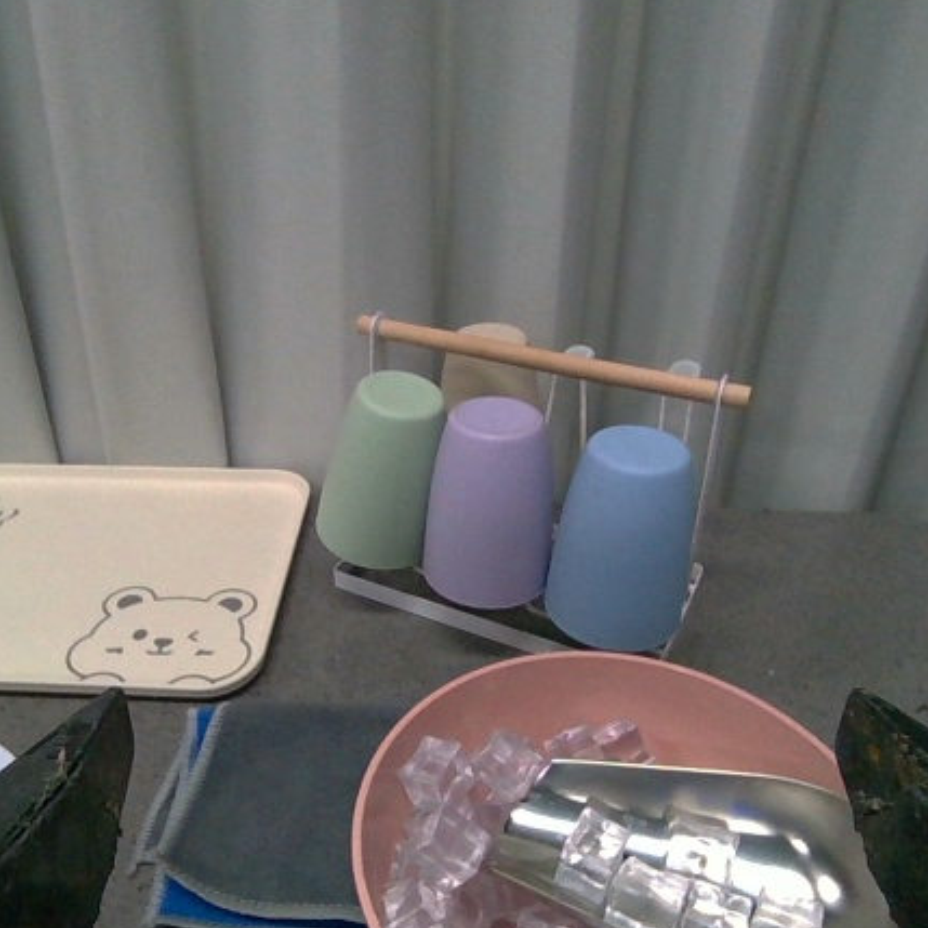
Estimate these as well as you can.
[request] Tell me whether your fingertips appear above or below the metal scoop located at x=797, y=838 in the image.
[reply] Above.
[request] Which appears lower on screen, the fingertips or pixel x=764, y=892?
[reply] Pixel x=764, y=892.
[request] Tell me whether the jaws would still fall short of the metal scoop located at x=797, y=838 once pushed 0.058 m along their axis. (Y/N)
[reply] Y.
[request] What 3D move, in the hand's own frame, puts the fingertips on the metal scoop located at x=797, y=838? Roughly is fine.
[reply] Right: 14 cm, down: 18 cm, forward: 13 cm.
